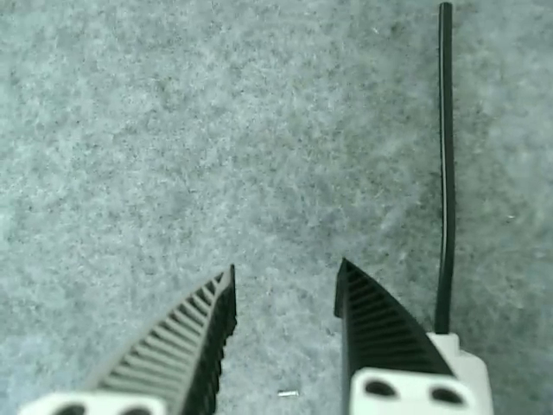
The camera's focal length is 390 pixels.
distance camera to pixel (282, 395) (centimeters)	16.3
distance camera to pixel (494, 358) (centimeters)	15.8
distance camera to pixel (11, 45) (centimeters)	17.9
distance camera to pixel (192, 388) (centimeters)	7.8
